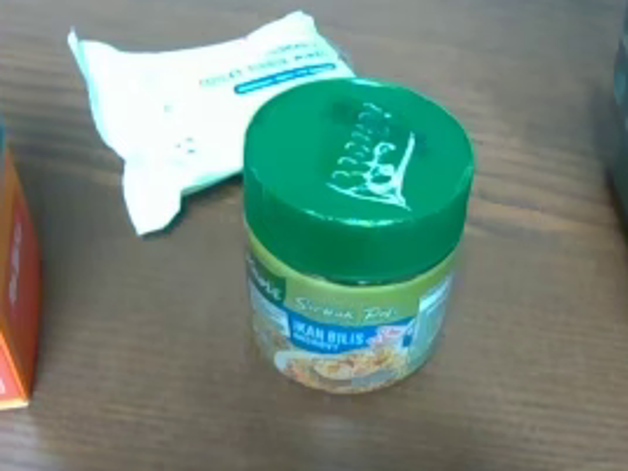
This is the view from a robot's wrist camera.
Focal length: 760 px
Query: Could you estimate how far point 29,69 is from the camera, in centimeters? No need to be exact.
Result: 38 centimeters
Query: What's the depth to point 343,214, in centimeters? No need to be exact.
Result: 20 centimeters
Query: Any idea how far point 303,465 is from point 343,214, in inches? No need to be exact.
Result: 3 inches
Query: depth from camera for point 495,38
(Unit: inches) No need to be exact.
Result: 17 inches
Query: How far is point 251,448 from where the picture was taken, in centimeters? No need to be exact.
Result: 24 centimeters
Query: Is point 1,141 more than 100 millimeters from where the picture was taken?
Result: yes
